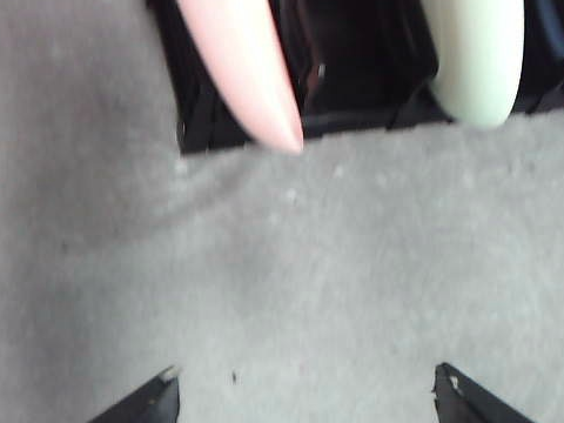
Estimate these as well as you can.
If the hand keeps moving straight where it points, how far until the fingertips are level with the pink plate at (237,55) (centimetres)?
14.8 cm

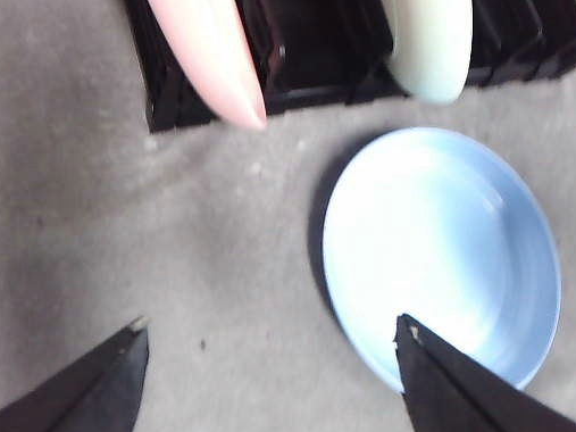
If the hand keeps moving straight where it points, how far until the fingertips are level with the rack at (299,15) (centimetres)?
33.3 cm

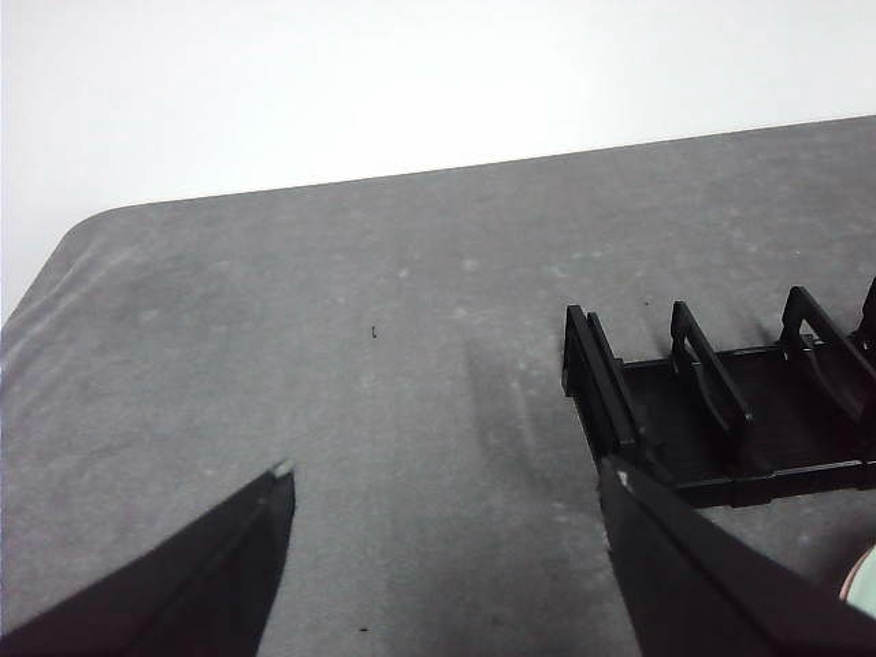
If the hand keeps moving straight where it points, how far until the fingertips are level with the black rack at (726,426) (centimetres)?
23.5 cm

